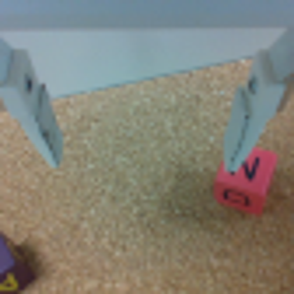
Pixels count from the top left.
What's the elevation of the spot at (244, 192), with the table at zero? 1.2 inches
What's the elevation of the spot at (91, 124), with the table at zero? 0.0 inches
